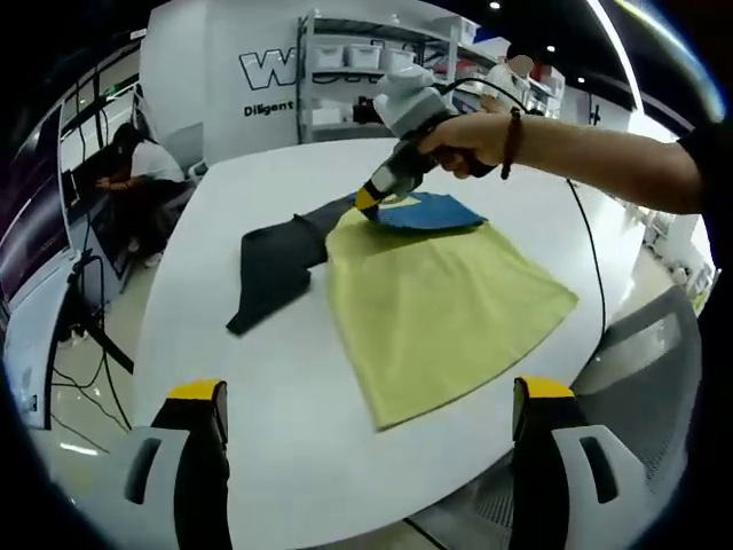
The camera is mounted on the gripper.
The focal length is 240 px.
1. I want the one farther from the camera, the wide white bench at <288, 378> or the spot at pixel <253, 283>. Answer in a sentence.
Between the wide white bench at <288, 378> and the spot at pixel <253, 283>, the greater distance from the camera belongs to the spot at pixel <253, 283>.
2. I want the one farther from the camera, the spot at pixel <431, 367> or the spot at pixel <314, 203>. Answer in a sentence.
Between the spot at pixel <431, 367> and the spot at pixel <314, 203>, the greater distance from the camera belongs to the spot at pixel <314, 203>.
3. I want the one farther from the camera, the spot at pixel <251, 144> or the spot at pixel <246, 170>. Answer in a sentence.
Between the spot at pixel <251, 144> and the spot at pixel <246, 170>, the greater distance from the camera belongs to the spot at pixel <251, 144>.
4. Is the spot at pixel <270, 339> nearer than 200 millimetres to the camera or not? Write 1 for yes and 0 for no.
0
